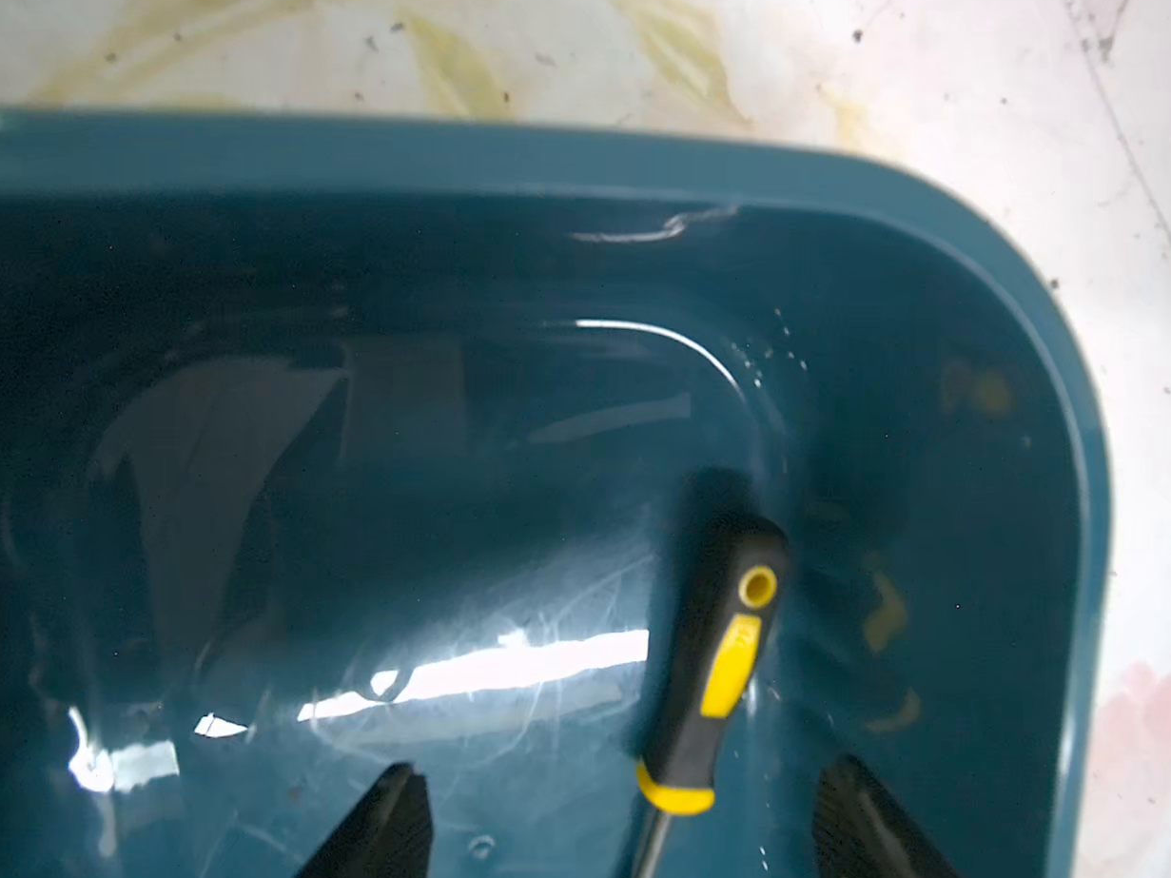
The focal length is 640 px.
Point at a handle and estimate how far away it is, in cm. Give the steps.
Position in the image: (734, 595)
Endpoints: (661, 810), (760, 518)
Size in pixels = √((760 - 661)² + (810 - 518)²) = 308 px
True size ≈ 6.3 cm
Depth = focal length × true size / size in pixels = 640 × 6.3 / 308 = 13.1 cm
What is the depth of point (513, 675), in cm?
13.3
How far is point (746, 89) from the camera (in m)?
0.129
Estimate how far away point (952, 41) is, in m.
0.141
